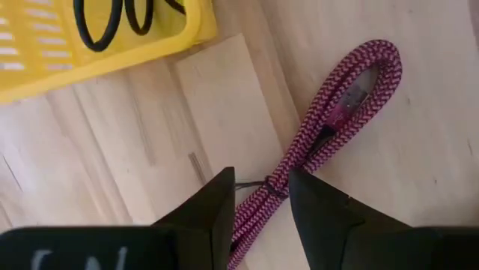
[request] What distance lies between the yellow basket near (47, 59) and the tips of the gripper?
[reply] approx. 134 mm
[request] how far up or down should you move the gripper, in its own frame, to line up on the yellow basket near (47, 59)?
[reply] up 50 mm
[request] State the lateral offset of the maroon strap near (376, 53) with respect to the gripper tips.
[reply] right 49 mm
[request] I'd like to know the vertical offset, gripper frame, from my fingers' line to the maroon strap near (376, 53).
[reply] up 54 mm
